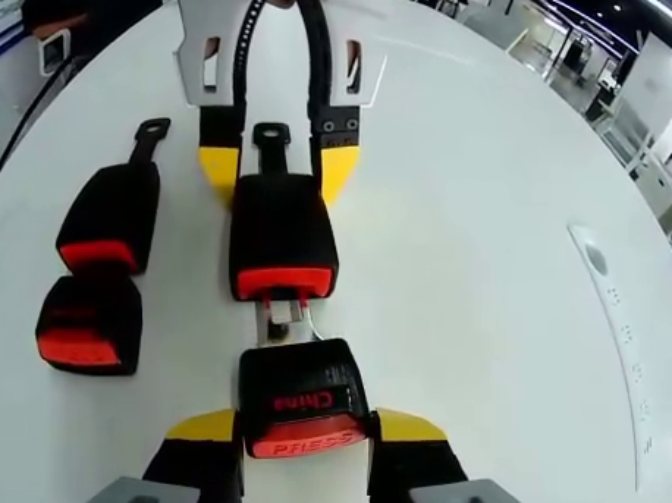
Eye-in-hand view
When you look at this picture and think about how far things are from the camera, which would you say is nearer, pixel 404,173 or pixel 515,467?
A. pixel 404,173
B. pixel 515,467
B
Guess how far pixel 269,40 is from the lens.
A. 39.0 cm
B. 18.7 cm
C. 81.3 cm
A
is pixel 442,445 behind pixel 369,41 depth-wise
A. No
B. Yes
A
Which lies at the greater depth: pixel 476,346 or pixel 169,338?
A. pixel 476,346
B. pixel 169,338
A
